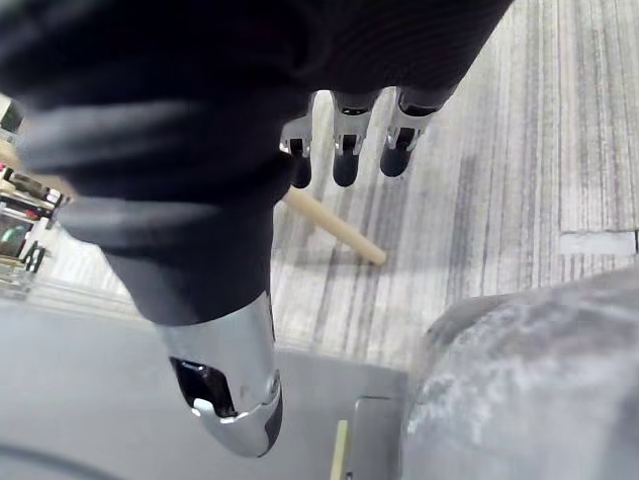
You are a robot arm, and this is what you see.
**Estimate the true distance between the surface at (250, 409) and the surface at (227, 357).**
0.020 meters

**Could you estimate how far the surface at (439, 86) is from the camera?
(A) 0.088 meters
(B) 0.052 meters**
A

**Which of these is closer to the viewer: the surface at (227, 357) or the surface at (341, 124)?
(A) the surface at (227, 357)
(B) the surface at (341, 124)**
A

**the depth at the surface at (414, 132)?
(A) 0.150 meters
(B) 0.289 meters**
A

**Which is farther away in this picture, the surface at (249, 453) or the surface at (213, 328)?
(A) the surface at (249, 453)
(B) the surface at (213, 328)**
A

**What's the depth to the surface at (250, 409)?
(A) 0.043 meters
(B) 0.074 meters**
B

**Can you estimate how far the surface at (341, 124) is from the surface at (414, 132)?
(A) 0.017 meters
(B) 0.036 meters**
B

